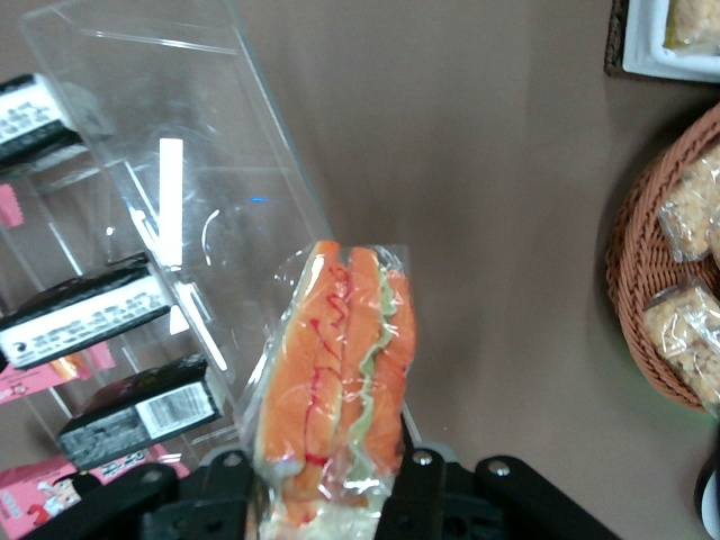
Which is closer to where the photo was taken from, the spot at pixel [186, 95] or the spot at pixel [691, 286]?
the spot at pixel [186, 95]

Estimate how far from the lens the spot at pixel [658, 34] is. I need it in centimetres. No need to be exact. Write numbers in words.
thirty-two centimetres

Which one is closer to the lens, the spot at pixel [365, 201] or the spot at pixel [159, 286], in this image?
the spot at pixel [159, 286]

